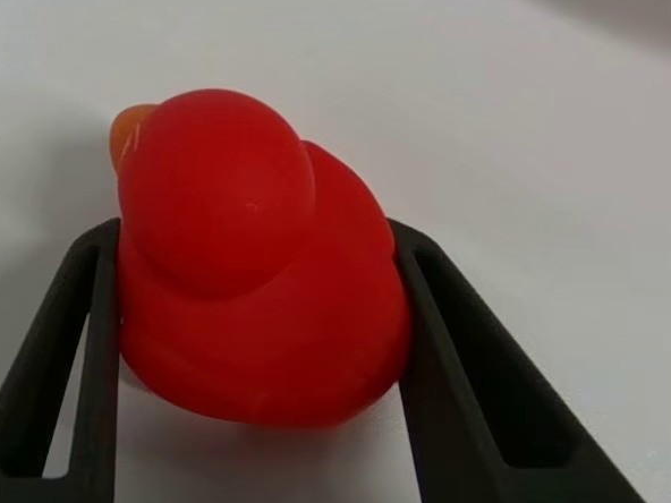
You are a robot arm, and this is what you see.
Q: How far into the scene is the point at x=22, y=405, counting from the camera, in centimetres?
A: It's roughly 7.9 centimetres from the lens.
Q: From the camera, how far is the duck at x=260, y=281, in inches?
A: Close to 3.8 inches.
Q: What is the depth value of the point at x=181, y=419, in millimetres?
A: I'd say 119 millimetres.
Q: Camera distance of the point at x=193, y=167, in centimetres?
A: The depth is 8.9 centimetres.
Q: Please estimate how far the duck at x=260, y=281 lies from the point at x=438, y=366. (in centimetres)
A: Looks like 2.5 centimetres.
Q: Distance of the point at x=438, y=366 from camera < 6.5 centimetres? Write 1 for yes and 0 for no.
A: 0
